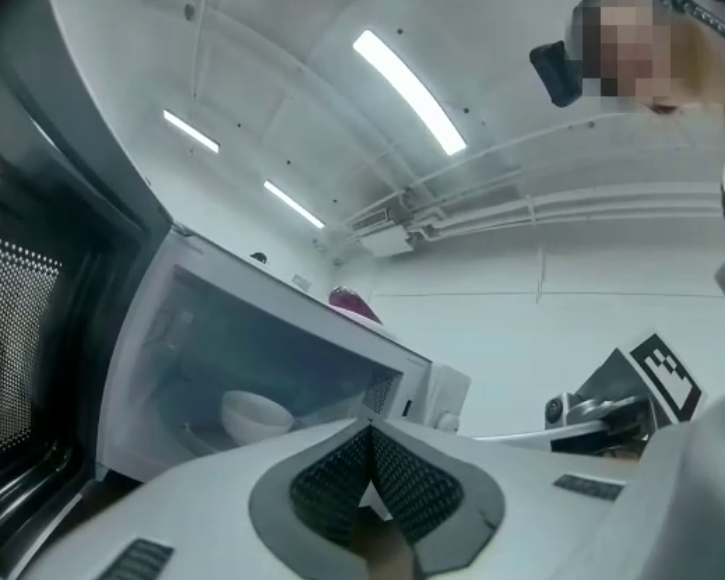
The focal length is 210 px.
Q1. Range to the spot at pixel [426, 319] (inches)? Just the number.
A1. 97.1

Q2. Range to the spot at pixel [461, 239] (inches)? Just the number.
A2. 109.6

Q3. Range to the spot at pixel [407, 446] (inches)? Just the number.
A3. 2.7

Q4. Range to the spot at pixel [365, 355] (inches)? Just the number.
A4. 9.2

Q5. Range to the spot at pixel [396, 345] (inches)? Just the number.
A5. 10.1

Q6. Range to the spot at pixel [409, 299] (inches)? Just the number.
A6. 112.1

